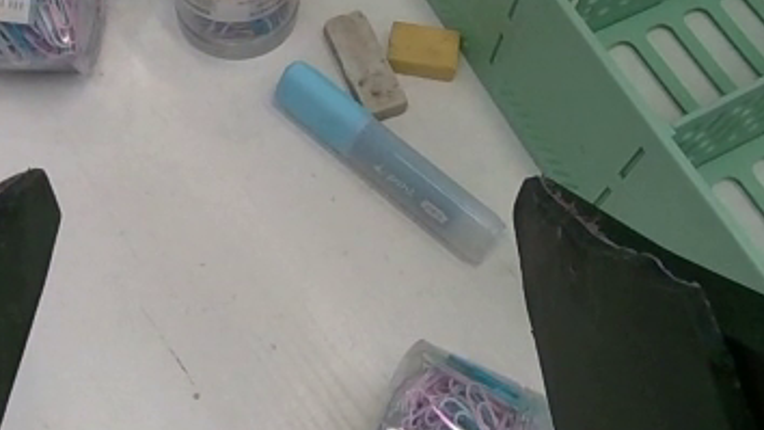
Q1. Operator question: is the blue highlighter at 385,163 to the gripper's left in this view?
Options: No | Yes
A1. No

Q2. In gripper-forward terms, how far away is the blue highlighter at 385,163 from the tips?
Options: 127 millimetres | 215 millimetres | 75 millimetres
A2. 127 millimetres

